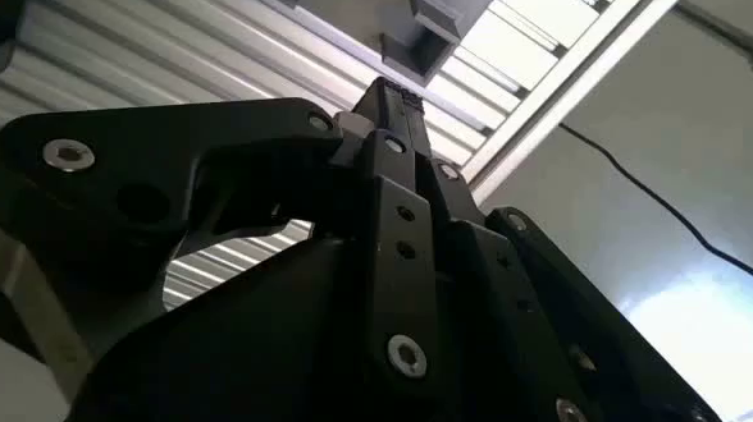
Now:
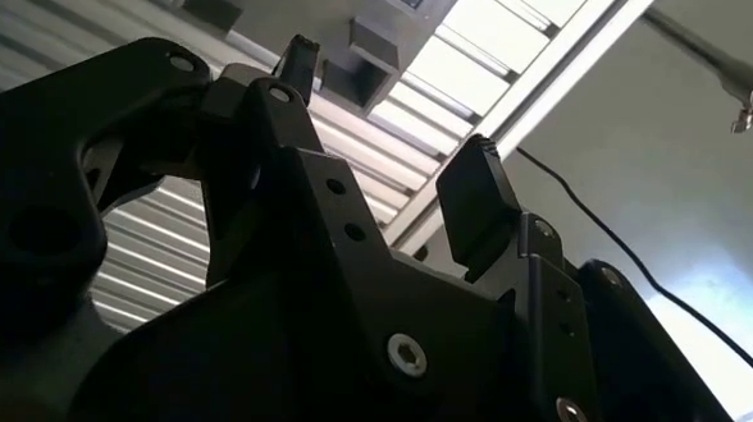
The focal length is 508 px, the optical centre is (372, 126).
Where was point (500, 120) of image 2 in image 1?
[544, 96]
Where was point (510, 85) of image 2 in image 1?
[558, 59]
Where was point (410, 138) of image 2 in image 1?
[459, 113]
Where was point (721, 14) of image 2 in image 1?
[733, 9]
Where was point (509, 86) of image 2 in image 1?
[557, 60]
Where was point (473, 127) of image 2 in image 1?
[520, 101]
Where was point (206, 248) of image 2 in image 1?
hidden
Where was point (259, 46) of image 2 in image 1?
[321, 21]
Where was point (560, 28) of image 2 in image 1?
[609, 3]
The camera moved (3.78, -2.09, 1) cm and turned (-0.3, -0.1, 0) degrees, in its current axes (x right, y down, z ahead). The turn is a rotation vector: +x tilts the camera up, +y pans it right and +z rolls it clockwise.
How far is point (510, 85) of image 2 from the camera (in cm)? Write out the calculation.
Match in image 1: (558, 59)
Lens distortion: small
Corrected for the turn = (558, 59) rotated by (0.3, 0.1, 0) degrees = (559, 56)
Shift in x = 559 - 510 = 49 px
Pixels from centre = 559 - 372 = 187 px
Depth = (focal length * move right - pixels from centre * move ahead) / shift = (508 * 3.78 - 187 * 1) / 49 = (1920.24 - 187) / 49 = 1733.24 / 49 = 35.4 cm
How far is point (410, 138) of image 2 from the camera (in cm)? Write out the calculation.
Match in image 1: (459, 113)
Lens distortion: small
Corrected for the turn = (459, 113) rotated by (0.3, 0.1, 0) degrees = (460, 110)
Shift in x = 460 - 410 = 50 px
Pixels from centre = 460 - 372 = 88 px
Depth = (focal length * move right - pixels from centre * move ahead) / shift = (508 * 3.78 - 88 * 1) / 50 = (1920.24 - 88) / 50 = 1832.24 / 50 = 36.6 cm
